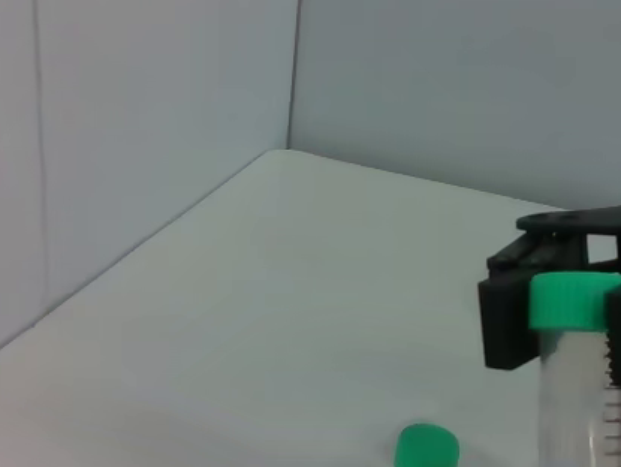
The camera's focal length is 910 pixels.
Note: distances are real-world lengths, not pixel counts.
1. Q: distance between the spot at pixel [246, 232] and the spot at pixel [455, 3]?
27.2 cm.
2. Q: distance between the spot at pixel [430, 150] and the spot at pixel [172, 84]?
28.4 cm.
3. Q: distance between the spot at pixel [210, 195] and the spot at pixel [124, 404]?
28.9 cm.
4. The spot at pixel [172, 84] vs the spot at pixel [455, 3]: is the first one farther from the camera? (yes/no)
No.
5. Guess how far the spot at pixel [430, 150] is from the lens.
83.5 cm.
